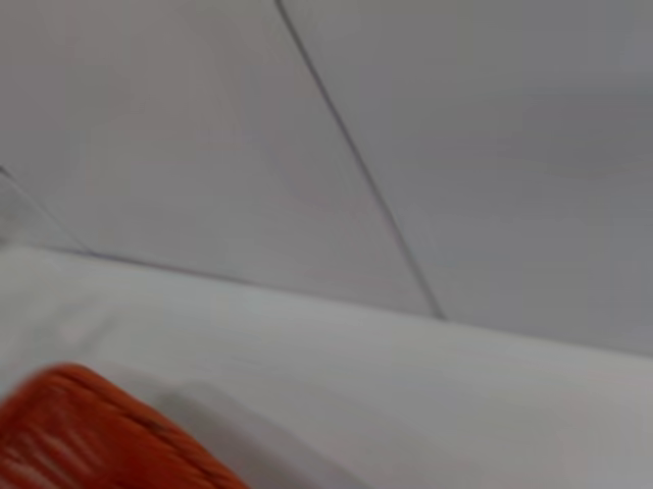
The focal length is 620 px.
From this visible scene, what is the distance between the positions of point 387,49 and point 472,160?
0.060 meters

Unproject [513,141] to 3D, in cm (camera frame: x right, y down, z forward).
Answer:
(6.8, -4.0, 23.6)

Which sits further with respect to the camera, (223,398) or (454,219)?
(223,398)

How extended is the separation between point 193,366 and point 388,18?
1.017 ft

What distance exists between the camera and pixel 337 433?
0.363 metres

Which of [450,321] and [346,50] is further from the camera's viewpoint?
[450,321]

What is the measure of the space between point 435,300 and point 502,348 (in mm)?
48

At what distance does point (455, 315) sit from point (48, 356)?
351mm

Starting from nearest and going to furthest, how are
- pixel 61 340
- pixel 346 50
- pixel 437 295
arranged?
pixel 346 50
pixel 437 295
pixel 61 340

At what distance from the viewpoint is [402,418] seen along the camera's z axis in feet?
1.157

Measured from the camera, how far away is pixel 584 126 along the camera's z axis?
21.5 centimetres

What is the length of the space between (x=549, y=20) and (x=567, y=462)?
21.3cm

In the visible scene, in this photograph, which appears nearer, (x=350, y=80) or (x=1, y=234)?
(x=350, y=80)

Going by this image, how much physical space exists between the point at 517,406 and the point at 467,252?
0.089 metres

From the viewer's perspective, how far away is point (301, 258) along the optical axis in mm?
408

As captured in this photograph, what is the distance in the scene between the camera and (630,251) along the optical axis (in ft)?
0.850

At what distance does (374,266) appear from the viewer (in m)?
0.371

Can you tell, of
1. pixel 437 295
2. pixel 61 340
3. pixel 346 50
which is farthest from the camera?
pixel 61 340

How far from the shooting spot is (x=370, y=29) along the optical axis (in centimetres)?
22.1

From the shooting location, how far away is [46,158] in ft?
1.513

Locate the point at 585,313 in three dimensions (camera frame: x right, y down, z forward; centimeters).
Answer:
(12.6, 3.4, 31.3)

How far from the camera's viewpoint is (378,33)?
0.221 m

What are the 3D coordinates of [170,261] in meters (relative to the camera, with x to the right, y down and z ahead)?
(-0.138, 0.013, 0.527)
